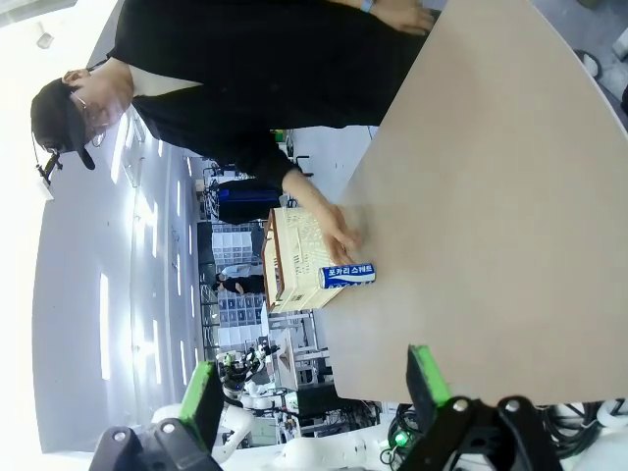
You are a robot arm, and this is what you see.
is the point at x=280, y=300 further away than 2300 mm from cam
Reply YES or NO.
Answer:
NO
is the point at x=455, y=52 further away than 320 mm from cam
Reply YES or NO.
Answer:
YES
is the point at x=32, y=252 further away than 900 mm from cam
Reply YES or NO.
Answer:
YES
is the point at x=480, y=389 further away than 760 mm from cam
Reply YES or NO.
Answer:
NO
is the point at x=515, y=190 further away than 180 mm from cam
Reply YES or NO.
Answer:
YES
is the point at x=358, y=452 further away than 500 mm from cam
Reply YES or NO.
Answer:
YES
